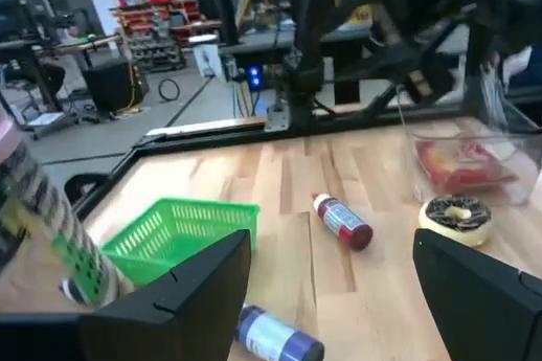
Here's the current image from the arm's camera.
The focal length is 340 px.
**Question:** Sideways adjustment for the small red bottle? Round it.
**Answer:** About 4cm right.

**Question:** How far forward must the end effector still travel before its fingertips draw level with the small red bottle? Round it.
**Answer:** Around 25cm to go.

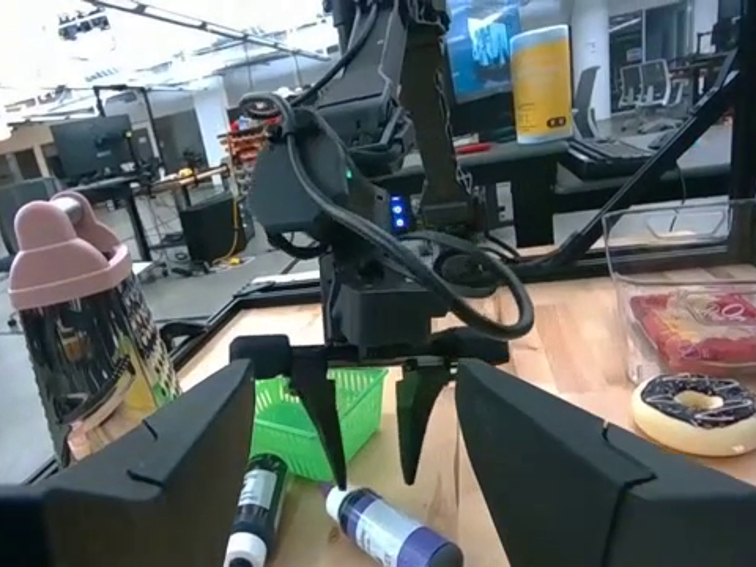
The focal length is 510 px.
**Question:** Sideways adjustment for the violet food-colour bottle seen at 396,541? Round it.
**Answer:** About 4cm right.

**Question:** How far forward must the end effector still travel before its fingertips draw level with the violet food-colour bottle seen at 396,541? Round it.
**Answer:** Around 13cm to go.

